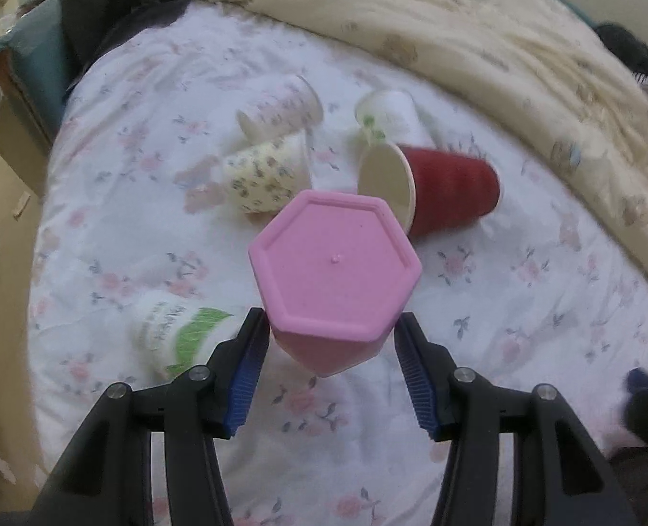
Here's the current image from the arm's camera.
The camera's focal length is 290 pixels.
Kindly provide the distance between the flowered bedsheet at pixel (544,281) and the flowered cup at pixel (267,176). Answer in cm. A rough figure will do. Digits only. 29
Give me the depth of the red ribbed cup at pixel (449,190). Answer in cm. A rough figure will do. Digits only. 21
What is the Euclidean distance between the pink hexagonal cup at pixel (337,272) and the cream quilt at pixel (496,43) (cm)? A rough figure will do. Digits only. 55
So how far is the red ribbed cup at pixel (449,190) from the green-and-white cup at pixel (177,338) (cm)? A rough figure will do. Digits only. 21
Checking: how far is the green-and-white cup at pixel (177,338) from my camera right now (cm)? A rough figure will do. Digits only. 15
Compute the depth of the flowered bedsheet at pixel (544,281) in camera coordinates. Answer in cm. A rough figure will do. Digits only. 25
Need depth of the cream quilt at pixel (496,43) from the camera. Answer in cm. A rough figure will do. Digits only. 34
